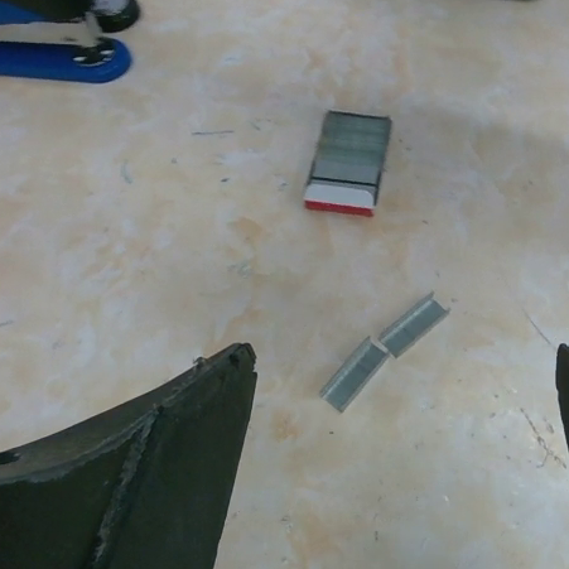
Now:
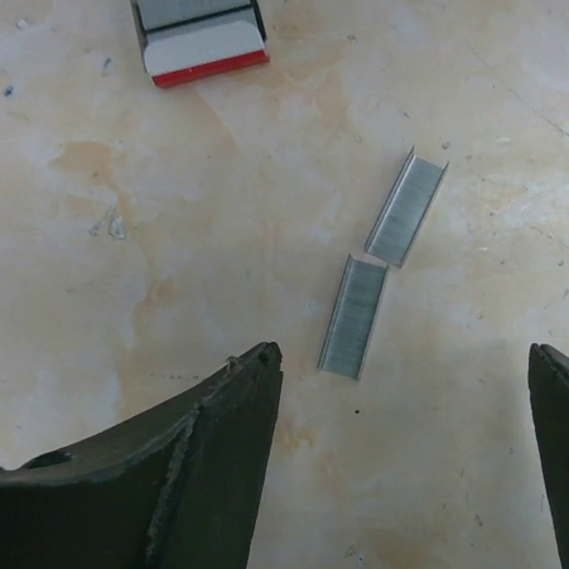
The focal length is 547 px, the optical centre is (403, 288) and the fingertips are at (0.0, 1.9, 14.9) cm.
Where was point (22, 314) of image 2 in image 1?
[169, 296]
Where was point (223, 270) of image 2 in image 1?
[292, 318]
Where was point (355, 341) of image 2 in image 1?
[347, 388]
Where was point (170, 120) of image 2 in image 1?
[303, 226]
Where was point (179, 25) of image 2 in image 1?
[331, 181]
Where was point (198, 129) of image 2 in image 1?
[316, 237]
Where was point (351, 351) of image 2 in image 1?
[342, 394]
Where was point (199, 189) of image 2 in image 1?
[301, 269]
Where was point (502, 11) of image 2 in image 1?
[520, 240]
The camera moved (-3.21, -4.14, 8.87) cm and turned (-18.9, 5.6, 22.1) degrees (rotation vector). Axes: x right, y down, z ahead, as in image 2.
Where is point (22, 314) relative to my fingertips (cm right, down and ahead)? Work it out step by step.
Same point in image 1: (169, 296)
Lens distortion: small
Without the rotation = (169, 296) rotated by (18.9, -5.6, -22.1) degrees = (84, 218)
Shift in y = 218 - 314 = -96 px
Pixels from centre = 218 - 288 = -70 px
Depth = (focal length × move down - pixels from centre × move ahead) / shift = (547 × (-4.14) - (-70) × 8.87) / (-96) = (-2264.58 - (-620.9)) / (-96) = -1643.68 / (-96) = 17.1 cm
Right of the camera ≈ -12.1 cm
Down from the camera ≈ 0.8 cm
Offset = (right, down, depth) - fingertips = (-12.1, 0.8, 17.1) - (0.0, 1.9, 14.9) = (-12.1, -1.1, 2.2) cm
Between the fingers? no
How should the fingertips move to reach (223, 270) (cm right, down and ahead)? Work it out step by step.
Same point in image 1: (292, 318)
Lens distortion: small
Without the rotation = (292, 318) rotated by (18.9, -5.6, -22.1) degrees = (218, 190)
Shift in y = 190 - 270 = -80 px
Pixels from centre = 190 - 288 = -98 px
Depth = (focal length × move down - pixels from centre × move ahead) / shift = (547 × (-4.14) - (-98) × 8.87) / (-80) = (-2264.58 - (-869.26)) / (-80) = -1395.32 / (-80) = 17.4 cm
Right of the camera = (x - centre x) × depth / focal length = (223 - 403) × 17.4 / 547 = -5.7 cm
Down from the camera = (y - centre y) × depth / focal length = (270 - 288) × 17.4 / 547 = -0.6 cm
Offset = (right, down, depth) - fingertips = (-5.7, -0.6, 17.4) - (0.0, 1.9, 14.9) = (-5.7, -2.5, 2.5) cm
Between the fingers? no
